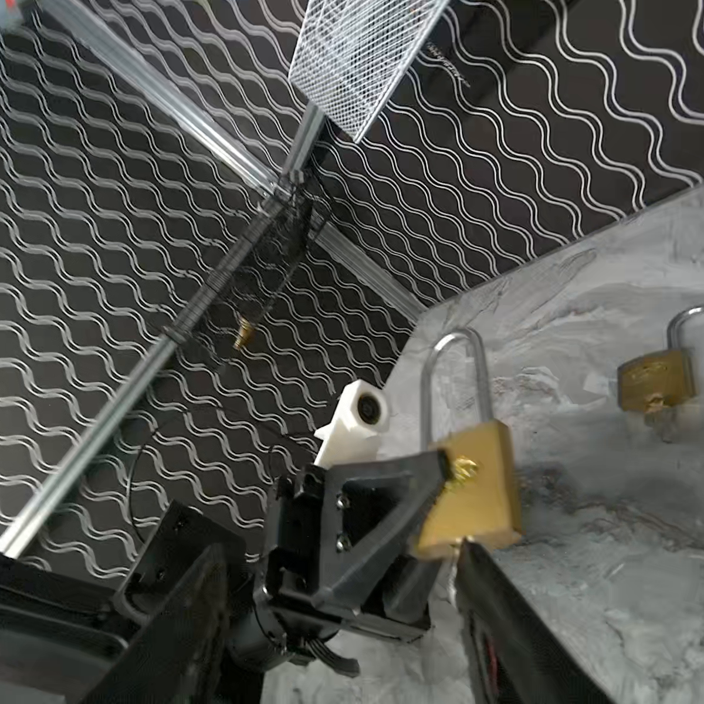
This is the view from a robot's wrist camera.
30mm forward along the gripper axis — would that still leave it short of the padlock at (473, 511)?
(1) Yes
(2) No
1
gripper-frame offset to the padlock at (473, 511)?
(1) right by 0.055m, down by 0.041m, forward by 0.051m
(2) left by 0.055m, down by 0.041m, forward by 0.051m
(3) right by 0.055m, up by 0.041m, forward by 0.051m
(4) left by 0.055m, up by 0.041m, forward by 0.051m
1
